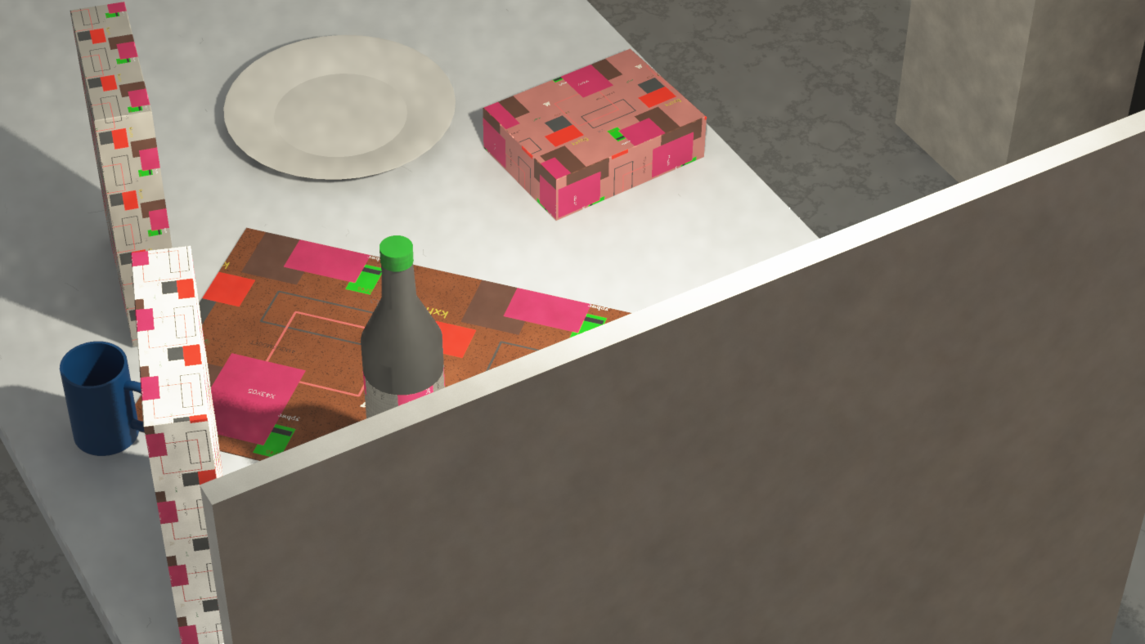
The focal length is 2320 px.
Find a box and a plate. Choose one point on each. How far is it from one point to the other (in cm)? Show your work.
Box: pixel (122, 140), depth ≈ 222.2 cm
Plate: pixel (339, 107), depth ≈ 269.1 cm
Offset across the image ≈ 17.8 cm
Depth offset = 269.1 − 222.2 = 46.9 cm
Distance = √(offset across the image² + depth offset²) = √(17.8² + 46.9²) = 50.2 cm
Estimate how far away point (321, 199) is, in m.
2.579
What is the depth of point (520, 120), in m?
2.588
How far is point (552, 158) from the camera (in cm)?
254.0
